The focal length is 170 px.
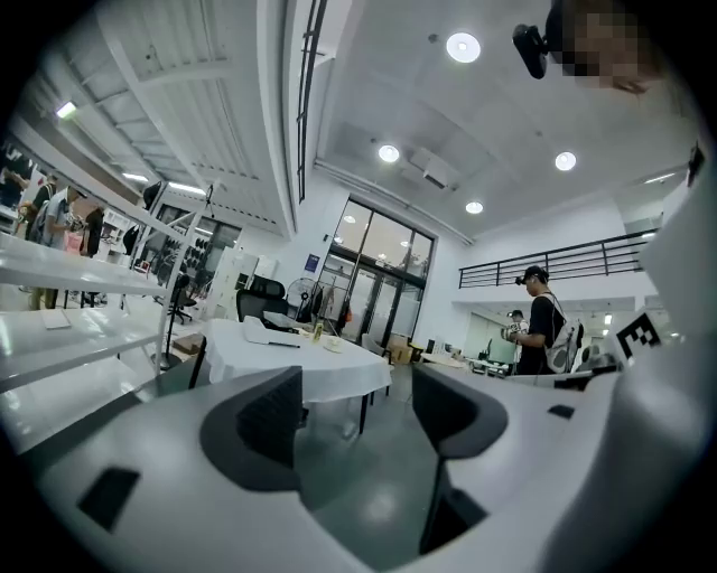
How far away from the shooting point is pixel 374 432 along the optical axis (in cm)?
124.1

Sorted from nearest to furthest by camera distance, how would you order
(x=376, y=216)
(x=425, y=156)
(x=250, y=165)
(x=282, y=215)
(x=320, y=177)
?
1. (x=250, y=165)
2. (x=282, y=215)
3. (x=425, y=156)
4. (x=320, y=177)
5. (x=376, y=216)

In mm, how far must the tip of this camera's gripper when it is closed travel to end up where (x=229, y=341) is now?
839

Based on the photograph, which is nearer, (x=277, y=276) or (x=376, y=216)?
(x=277, y=276)

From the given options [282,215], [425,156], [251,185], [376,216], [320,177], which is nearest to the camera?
[251,185]

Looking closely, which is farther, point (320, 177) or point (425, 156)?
point (320, 177)

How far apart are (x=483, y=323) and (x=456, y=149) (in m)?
6.429

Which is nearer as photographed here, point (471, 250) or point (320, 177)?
point (320, 177)

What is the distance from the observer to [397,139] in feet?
12.178

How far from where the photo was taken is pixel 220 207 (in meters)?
3.602

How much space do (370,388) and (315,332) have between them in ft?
1.828

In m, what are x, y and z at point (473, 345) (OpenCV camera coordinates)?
(4.545, 2.436, 5.839)

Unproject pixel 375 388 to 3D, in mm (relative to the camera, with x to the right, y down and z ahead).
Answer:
(114, 740, 1086)

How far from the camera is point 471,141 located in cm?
305.5

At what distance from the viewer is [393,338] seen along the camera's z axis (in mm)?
4827

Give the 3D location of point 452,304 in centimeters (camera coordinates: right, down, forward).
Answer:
(331.0, 73.2, 562.3)

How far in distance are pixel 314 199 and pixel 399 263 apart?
10.834 feet

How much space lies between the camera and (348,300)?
4779 mm

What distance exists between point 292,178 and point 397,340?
4.595 meters

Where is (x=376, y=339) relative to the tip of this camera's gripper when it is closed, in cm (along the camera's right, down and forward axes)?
(52.0, 163.8, 492.2)

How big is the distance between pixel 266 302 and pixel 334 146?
539.3cm

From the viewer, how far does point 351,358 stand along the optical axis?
106.5 cm

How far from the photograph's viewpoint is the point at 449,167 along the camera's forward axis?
11.871 ft

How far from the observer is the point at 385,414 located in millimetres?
1594

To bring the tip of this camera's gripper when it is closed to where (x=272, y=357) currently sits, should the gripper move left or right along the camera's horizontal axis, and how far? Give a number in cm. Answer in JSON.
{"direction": "left", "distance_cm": 40.2}

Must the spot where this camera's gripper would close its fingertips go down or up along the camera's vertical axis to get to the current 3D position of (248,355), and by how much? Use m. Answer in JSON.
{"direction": "down", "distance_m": 0.244}

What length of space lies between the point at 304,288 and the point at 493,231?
261.23 inches
